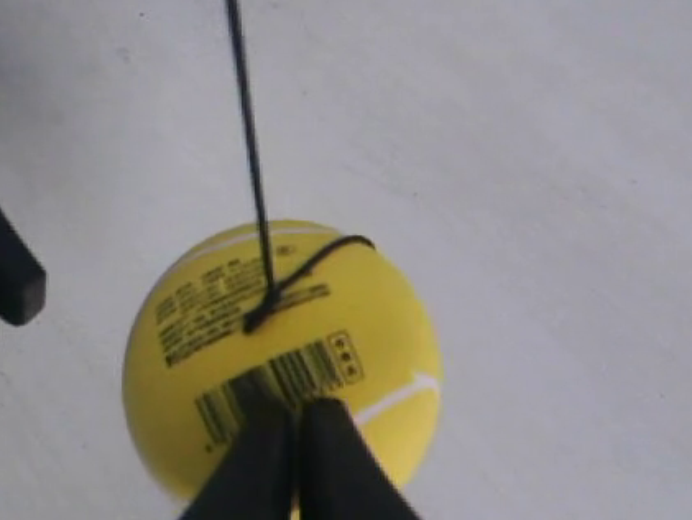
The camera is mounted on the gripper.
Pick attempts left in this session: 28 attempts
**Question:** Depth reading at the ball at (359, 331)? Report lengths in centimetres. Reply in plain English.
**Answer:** About 11.8 cm from the camera.

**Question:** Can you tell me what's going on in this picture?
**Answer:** A round yellow object with a barcode, printed text and white curved lines like a tennis ball's lies on a pale surface, with a dark cord across it and dark gripper tips in front.

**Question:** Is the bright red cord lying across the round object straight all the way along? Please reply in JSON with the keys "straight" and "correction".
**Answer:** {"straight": false, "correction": "The cord is black or very dark, not bright red."}

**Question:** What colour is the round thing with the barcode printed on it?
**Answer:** The round thing is yellow.

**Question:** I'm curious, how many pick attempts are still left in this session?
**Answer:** There are 28 attempts left in this session.

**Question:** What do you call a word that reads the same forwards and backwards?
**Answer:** A palindrome

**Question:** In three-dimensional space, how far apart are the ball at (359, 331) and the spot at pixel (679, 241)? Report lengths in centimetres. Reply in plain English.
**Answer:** It's about 18.0 cm.

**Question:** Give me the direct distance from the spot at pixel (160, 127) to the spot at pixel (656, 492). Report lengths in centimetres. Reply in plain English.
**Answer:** About 19.8 cm, straight-line.

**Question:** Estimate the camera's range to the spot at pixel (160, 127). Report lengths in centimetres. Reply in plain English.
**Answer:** It's roughly 29.1 cm from the lens.

